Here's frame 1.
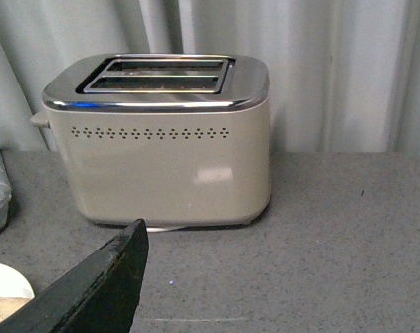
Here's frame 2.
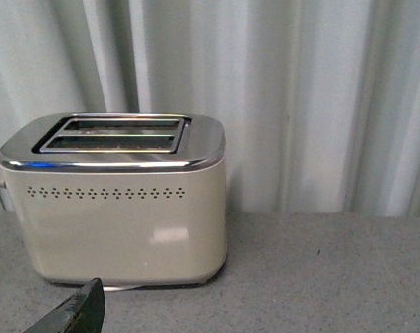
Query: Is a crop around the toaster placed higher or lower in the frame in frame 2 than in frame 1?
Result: Lower.
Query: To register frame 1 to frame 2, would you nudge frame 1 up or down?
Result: Down.
